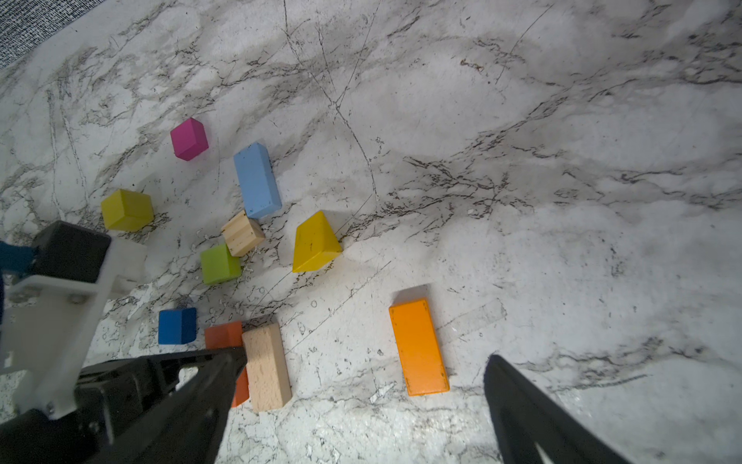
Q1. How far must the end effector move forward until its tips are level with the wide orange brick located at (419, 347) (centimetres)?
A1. That'd be 6 cm.

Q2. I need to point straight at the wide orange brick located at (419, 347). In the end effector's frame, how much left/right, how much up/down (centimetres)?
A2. Go 4 cm right and 7 cm down.

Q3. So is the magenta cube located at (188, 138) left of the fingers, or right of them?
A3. My answer: left.

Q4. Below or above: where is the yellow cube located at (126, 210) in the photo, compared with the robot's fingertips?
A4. In the photo, the yellow cube located at (126, 210) is above the robot's fingertips.

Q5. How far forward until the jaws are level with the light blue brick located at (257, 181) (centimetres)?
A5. 17 cm ahead.

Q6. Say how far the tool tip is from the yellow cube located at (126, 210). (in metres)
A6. The gap is 0.30 m.

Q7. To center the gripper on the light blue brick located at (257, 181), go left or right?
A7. The light blue brick located at (257, 181)? left.

